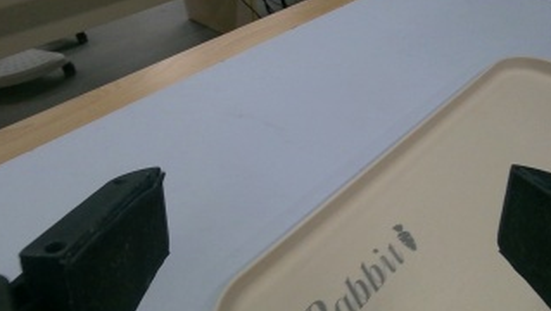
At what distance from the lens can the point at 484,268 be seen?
205 millimetres

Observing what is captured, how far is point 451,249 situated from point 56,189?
28.2cm

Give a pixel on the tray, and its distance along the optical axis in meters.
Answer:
(486, 213), 0.233 meters

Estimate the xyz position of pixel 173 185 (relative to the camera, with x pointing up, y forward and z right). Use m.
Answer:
(-0.023, 0.282, -0.075)

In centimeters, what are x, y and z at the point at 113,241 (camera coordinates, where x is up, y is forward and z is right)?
(-1.6, 7.2, -3.1)

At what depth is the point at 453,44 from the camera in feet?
1.329

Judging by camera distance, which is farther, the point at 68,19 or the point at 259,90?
the point at 68,19

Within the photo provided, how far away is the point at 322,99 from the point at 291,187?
0.113m

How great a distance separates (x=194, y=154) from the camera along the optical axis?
1.003 feet

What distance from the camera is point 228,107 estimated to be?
351mm

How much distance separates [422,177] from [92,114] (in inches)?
12.83

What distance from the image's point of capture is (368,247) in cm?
22.3

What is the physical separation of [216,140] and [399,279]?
18.1 centimetres

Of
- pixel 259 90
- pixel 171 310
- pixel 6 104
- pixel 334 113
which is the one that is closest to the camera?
pixel 171 310

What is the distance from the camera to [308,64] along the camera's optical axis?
1.307 ft

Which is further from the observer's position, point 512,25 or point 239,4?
point 239,4

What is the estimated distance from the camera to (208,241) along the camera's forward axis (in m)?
0.242

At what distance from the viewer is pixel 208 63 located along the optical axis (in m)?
0.455
